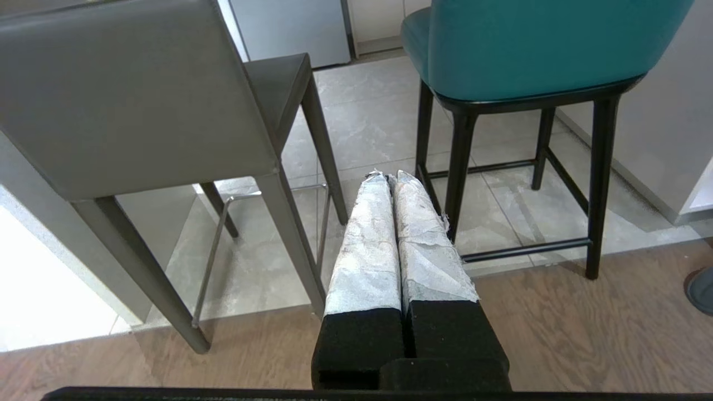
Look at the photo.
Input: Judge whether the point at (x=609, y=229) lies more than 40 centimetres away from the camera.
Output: yes
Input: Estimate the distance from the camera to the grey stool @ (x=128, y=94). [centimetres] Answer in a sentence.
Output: From the viewpoint of this photo, the grey stool @ (x=128, y=94) is 47.6 centimetres away.
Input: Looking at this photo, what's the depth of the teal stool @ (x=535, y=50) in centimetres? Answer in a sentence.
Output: The teal stool @ (x=535, y=50) appears at a camera distance of 54.2 centimetres.
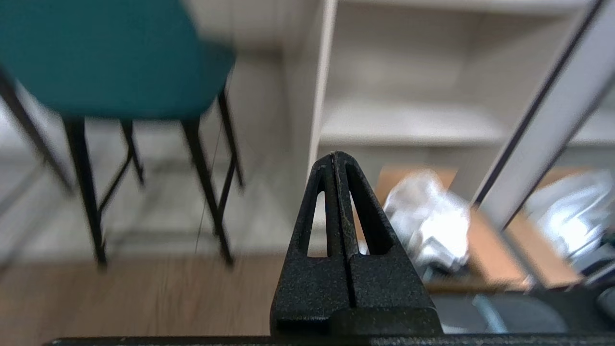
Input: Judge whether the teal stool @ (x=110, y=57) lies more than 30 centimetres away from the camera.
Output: yes
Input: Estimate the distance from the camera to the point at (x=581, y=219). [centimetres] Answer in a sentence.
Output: From the viewpoint of this photo, the point at (x=581, y=219) is 95.0 centimetres away.
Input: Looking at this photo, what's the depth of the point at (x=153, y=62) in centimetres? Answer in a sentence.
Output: The point at (x=153, y=62) appears at a camera distance of 56.9 centimetres.
